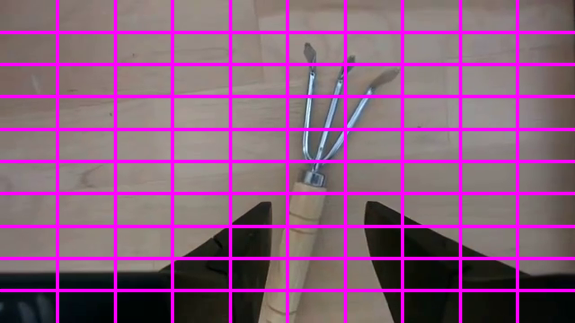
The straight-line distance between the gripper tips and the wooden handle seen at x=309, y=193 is 4.8 cm.
